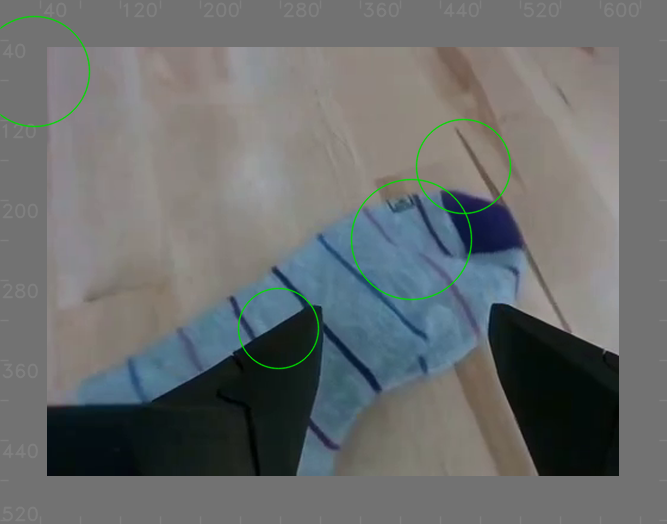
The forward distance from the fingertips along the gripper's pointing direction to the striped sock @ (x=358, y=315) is 0.027 meters.
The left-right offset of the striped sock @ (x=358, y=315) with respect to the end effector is 0.017 meters to the left.
